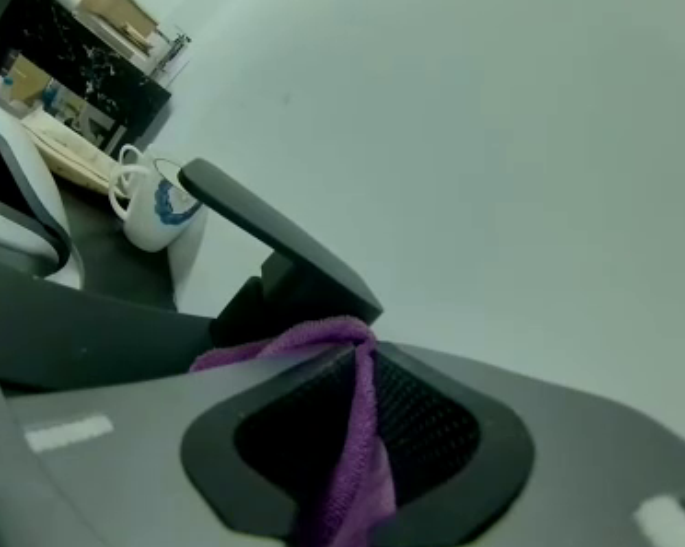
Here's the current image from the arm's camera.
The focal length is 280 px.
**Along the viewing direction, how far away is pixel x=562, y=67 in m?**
around 0.123 m

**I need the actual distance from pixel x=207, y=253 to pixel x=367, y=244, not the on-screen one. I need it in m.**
around 0.193 m

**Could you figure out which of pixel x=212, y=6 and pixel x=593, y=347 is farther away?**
pixel x=212, y=6

